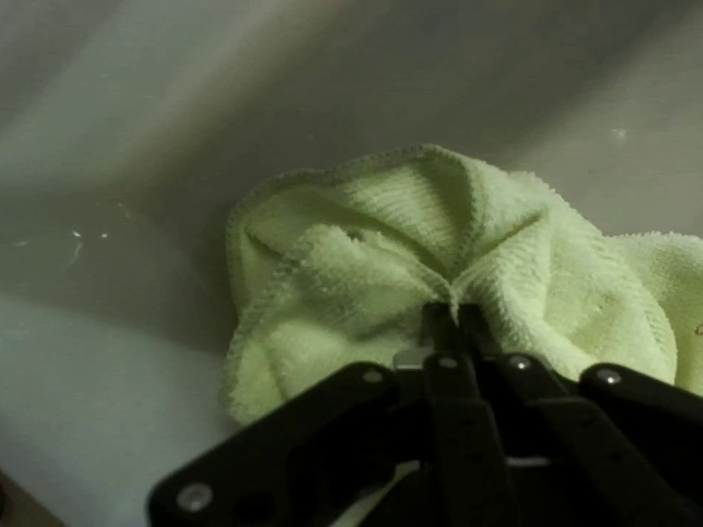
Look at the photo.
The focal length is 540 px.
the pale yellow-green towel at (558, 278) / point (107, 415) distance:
13.6cm
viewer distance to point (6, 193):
14.5cm
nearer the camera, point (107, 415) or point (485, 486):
point (485, 486)
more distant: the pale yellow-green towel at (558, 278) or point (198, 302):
point (198, 302)
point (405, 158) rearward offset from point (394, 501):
8.4cm
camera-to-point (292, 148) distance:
19.5cm
